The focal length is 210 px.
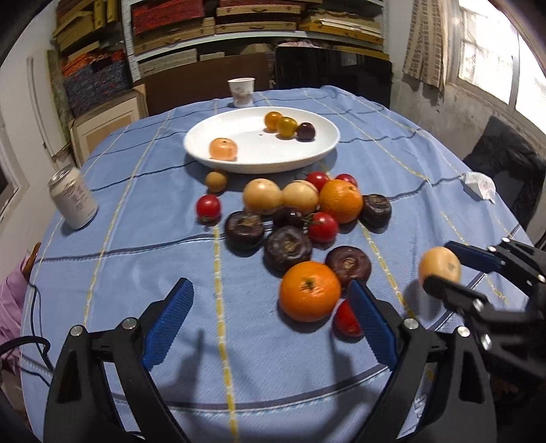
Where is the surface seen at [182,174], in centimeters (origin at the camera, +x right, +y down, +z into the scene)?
(-13.5, -7.6, 29.6)

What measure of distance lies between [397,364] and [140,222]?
0.920 feet

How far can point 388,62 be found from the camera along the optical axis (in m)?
1.088

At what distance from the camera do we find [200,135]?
0.332 metres

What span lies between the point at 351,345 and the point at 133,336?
5.61 inches

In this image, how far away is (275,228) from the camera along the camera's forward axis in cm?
20.7

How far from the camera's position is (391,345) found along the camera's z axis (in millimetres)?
60

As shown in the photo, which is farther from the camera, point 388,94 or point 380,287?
point 388,94

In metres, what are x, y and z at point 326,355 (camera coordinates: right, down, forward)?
(0.041, 0.095, 0.128)

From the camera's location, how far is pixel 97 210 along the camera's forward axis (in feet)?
0.833

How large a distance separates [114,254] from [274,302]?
0.193m

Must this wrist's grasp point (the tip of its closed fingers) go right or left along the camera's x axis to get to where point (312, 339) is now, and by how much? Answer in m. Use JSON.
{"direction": "right", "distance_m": 0.032}

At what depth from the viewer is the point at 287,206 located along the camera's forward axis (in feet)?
0.721

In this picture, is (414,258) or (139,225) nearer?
(414,258)

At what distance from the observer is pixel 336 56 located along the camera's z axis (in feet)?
3.404

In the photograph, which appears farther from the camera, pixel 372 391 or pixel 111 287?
pixel 111 287

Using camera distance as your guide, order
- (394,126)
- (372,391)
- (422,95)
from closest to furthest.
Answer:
(372,391)
(394,126)
(422,95)

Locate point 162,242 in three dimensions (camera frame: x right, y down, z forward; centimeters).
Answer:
(-11.7, 1.9, 20.8)

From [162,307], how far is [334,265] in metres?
0.130

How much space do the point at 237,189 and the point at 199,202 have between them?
0.062 metres

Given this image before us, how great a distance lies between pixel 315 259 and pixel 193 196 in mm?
172

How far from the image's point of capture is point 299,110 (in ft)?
1.263

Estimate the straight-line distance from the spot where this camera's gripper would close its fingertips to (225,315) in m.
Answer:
0.057

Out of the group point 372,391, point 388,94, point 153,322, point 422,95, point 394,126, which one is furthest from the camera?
point 388,94

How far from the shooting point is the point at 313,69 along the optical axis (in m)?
1.089

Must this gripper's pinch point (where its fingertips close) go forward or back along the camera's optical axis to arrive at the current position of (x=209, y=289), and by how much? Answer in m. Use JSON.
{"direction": "forward", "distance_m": 0.041}

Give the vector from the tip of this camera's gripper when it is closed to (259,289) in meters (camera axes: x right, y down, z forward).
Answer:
(-0.009, 0.020, 0.040)
